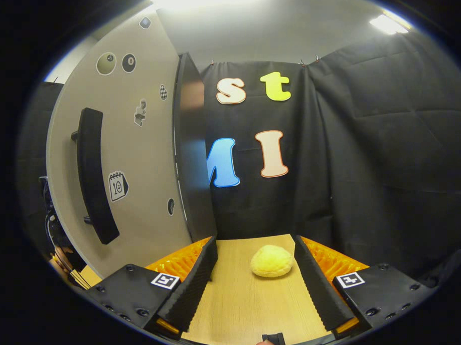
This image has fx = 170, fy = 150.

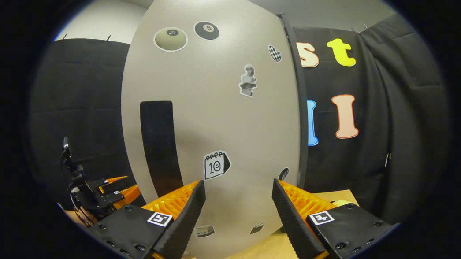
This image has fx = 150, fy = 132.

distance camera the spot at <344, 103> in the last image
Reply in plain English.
Around 600 millimetres.
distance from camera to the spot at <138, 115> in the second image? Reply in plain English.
112 millimetres.
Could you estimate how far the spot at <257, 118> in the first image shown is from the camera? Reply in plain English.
Maybe 849 millimetres.
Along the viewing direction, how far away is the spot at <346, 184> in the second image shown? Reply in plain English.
That's 594 millimetres.
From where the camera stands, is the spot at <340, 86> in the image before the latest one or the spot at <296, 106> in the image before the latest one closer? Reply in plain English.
The spot at <340, 86> in the image before the latest one is closer.
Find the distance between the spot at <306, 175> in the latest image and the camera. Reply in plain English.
Around 715 millimetres.
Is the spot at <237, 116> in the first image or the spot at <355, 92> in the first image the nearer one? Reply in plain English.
The spot at <355, 92> in the first image is nearer the lens.
